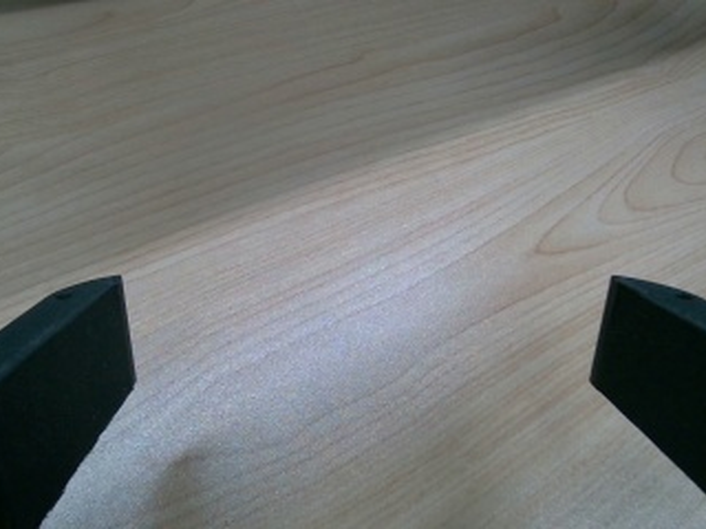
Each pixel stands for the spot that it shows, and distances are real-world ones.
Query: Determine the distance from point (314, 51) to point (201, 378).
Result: approx. 20.9 cm
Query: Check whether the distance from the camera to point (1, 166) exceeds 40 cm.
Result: no
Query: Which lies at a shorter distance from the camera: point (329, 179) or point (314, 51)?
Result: point (329, 179)
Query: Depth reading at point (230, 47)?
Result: approx. 26.7 cm
